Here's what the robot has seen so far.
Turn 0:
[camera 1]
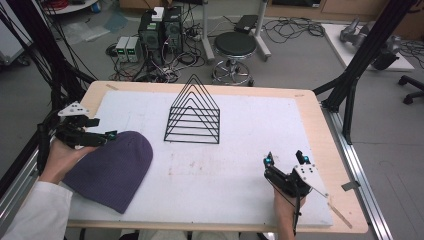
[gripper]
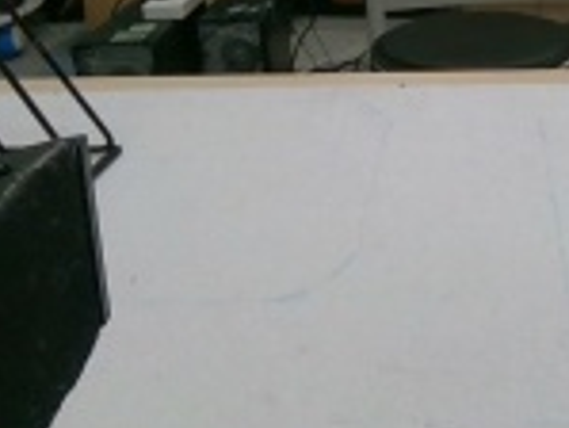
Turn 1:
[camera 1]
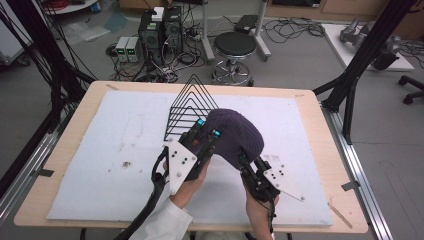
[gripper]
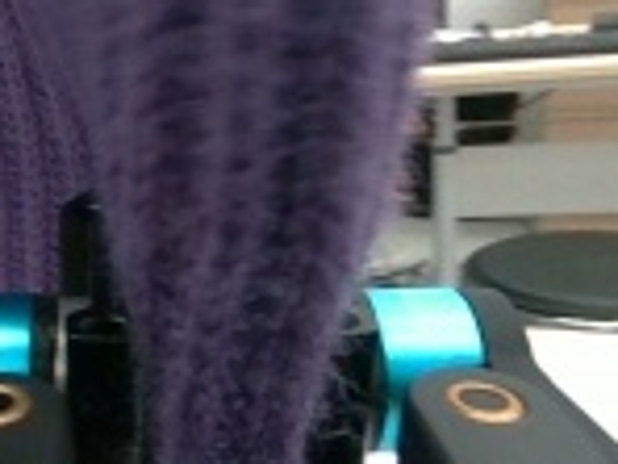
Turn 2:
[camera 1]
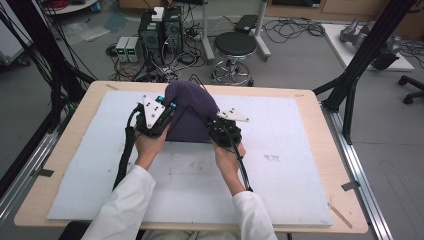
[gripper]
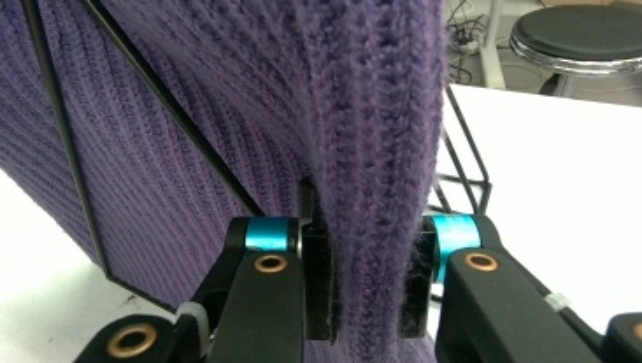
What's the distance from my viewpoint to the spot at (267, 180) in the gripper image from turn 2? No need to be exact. 4 inches
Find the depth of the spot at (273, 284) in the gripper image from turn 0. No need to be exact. 11 inches
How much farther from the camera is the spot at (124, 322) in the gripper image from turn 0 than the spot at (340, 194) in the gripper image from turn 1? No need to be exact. 8 inches
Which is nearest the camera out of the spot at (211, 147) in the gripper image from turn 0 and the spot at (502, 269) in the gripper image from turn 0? The spot at (502, 269) in the gripper image from turn 0
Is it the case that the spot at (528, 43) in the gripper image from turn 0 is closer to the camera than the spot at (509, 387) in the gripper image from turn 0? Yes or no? No
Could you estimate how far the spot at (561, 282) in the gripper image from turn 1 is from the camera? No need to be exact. 48 inches
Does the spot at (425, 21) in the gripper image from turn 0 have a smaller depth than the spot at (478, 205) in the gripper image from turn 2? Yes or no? No
